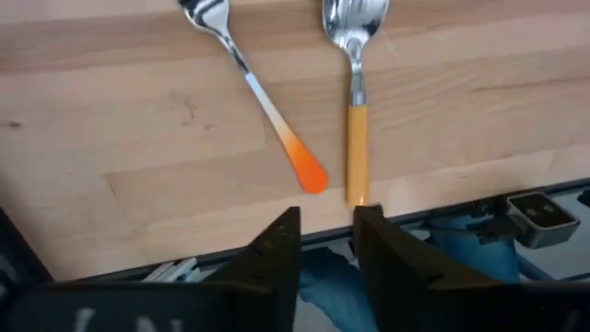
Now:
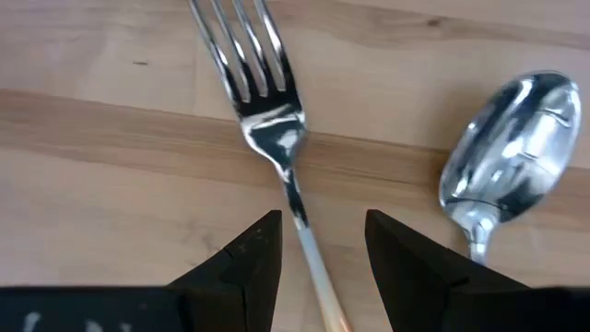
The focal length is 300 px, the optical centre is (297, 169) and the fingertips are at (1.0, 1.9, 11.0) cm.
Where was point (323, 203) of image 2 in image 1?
[255, 55]
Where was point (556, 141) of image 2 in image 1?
out of view
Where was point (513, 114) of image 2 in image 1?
out of view
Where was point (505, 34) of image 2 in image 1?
out of view
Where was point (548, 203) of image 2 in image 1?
[388, 19]
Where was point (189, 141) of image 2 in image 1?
[149, 34]
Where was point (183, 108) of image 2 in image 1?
[136, 8]
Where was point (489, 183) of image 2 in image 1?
[347, 11]
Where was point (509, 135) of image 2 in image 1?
out of view
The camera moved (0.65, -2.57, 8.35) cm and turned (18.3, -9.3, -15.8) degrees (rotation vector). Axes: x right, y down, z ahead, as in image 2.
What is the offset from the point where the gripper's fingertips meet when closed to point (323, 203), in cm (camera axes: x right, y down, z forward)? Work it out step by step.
Same point in image 1: (255, 55)
Lens distortion: small
With the camera's turn undone = (255, 55) rotated by (-18.3, 9.3, 15.8) degrees = (323, 155)
Shift in y = 155 - 203 = -48 px
Pixels from centre = 155 - 169 = -14 px
Depth = (focal length * move down - pixels from centre * move ahead) / shift = (300 * (-2.57) - (-14) * 8.35) / (-48) = (-771 - (-116.9)) / (-48) = -654.1 / (-48) = 13.6 cm
Right of the camera = (x - centre x) * depth / focal length = (323 - 297) * 13.6 / 300 = 1.2 cm
Down from the camera = (y - centre y) * depth / focal length = (203 - 169) * 13.6 / 300 = 1.5 cm
Offset = (right, down, depth) - fingertips = (1.2, 1.5, 13.6) - (1.0, 1.9, 11.0) = (0.2, -0.4, 2.6) cm
Would the fingertips close on that exact spot? no
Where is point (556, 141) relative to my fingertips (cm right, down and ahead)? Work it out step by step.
Same point in image 1: out of view, so can't triangulate
Depth: about 11.0 cm
Right of the camera = (x - centre x) * depth / focal length = (556 - 297) * 11.0 / 300 = 9.5 cm
Down from the camera = (y - centre y) * depth / focal length = (141 - 169) * 11.0 / 300 = -1.0 cm
Offset = (right, down, depth) - fingertips = (9.5, -1.0, 11.0) - (1.0, 1.9, 11.0) = (8.5, -2.9, 0.0) cm
Would the fingertips close on that exact spot? no
